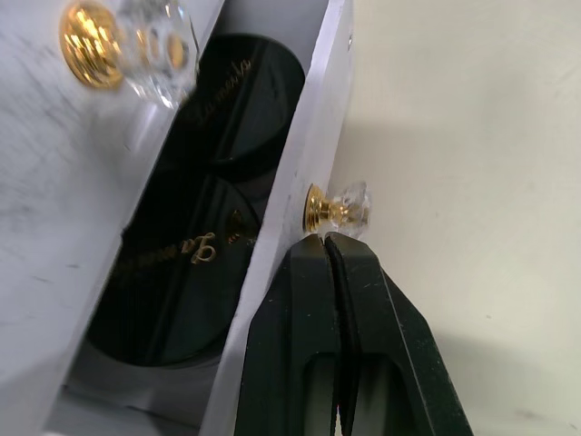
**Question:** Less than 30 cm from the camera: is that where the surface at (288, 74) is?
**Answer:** yep

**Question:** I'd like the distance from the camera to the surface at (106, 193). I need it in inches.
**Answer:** 2.8 in

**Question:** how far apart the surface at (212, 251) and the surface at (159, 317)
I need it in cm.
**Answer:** 2.2 cm

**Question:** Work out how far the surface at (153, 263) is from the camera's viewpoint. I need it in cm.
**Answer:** 9.6 cm

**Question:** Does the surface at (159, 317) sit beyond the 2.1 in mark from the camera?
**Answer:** yep

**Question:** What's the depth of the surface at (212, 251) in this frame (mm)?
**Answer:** 98 mm

